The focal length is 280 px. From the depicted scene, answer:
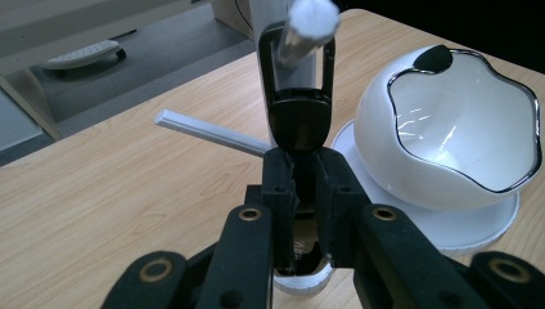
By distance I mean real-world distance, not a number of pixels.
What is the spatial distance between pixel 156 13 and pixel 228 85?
1055 millimetres

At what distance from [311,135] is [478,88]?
0.729ft

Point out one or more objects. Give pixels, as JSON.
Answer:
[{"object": "thin white peg", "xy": [312, 16]}]

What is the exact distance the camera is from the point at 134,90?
1.463m

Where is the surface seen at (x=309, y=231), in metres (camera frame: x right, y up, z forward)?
(0.015, -0.031, 0.112)

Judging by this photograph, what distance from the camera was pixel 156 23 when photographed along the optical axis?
6.462 feet

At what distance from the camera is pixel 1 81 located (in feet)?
3.356

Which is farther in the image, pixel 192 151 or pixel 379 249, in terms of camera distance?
pixel 192 151

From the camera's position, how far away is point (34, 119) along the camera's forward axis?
3.745 feet

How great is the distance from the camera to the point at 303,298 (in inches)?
8.38

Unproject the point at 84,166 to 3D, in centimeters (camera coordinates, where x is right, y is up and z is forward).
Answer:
(-21.7, -1.4, 31.9)

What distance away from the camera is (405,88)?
24.4cm

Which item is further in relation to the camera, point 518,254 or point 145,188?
point 145,188

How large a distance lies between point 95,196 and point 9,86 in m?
1.146

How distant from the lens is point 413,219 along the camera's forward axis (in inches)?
9.22

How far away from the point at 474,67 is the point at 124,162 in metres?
0.360

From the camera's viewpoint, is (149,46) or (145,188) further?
(149,46)

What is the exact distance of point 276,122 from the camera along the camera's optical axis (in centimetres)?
9.6
